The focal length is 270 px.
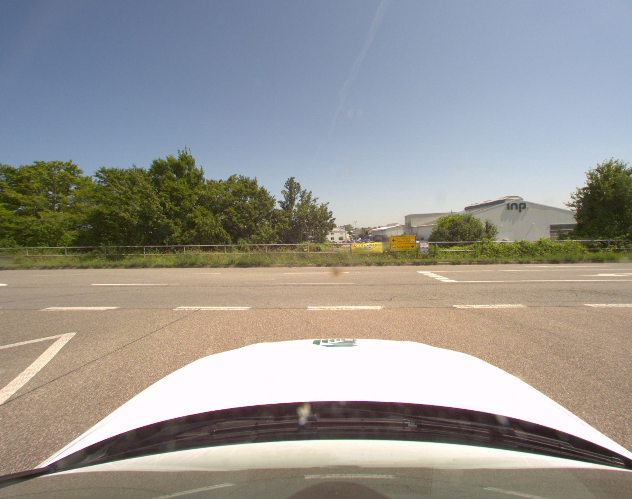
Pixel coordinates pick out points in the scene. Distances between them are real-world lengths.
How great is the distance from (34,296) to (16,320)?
10.3 ft

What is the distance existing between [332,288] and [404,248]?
39.3 feet

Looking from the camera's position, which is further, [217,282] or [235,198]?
[235,198]

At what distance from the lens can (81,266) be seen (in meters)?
17.7

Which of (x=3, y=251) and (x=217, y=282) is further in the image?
(x=3, y=251)

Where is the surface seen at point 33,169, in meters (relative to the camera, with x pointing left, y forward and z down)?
(25.28, 25.59, -7.11)

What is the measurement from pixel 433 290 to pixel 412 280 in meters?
1.88

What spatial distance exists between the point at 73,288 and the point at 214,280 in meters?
4.29

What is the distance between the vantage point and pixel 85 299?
7.53 meters

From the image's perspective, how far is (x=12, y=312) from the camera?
21.0 feet

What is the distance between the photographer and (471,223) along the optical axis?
96.5 feet

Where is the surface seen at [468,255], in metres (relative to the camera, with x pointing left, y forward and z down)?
(-10.46, 18.13, 0.42)

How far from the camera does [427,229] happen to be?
183 ft

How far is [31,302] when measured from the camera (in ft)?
24.3

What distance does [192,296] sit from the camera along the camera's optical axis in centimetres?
752

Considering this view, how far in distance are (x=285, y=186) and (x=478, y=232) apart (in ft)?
68.1

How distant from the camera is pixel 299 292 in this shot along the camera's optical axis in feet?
25.3

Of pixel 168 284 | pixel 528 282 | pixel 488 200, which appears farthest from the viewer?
pixel 488 200

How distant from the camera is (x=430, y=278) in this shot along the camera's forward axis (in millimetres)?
9711

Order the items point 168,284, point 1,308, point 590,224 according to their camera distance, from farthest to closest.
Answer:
1. point 590,224
2. point 168,284
3. point 1,308

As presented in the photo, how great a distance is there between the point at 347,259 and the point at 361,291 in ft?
36.1

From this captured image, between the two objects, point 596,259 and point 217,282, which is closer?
point 217,282

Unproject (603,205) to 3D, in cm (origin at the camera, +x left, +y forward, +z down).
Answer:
(-2163, 1914, -329)
